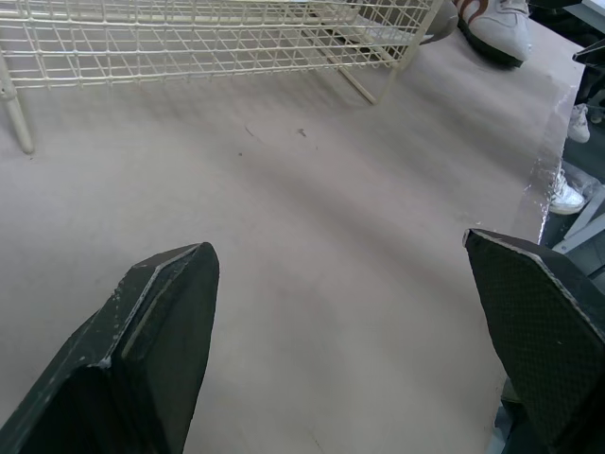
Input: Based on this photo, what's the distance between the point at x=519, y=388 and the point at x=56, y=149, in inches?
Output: 7.7 in
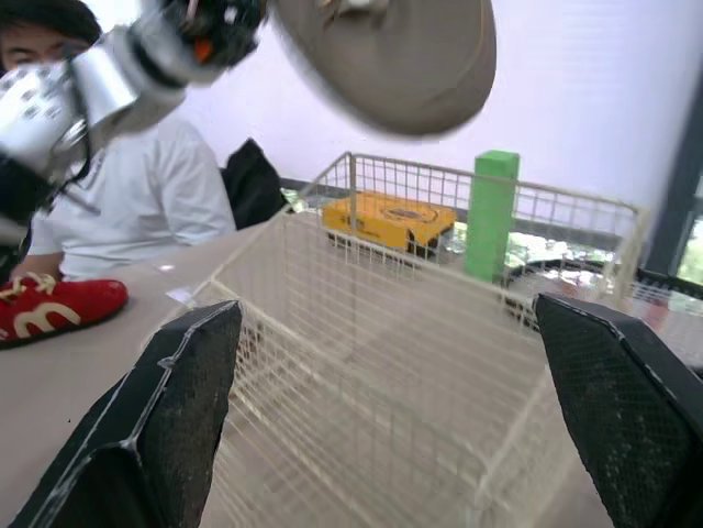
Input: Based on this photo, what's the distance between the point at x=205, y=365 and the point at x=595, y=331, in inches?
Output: 2.8 in
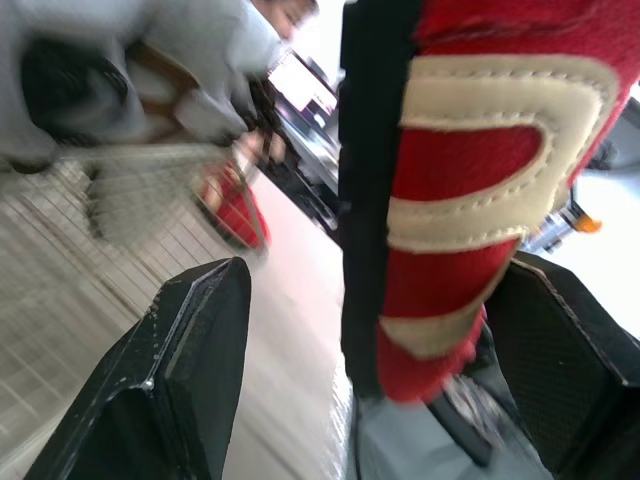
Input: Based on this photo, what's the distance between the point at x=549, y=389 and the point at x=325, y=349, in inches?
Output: 13.5 in
